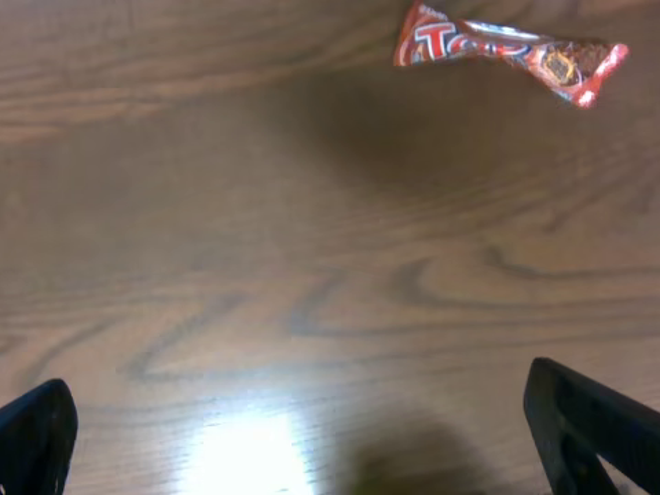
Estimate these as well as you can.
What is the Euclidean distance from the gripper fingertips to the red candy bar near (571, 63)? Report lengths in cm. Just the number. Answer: 39.2
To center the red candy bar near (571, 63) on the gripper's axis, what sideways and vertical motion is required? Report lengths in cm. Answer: right: 22.6 and up: 5.7
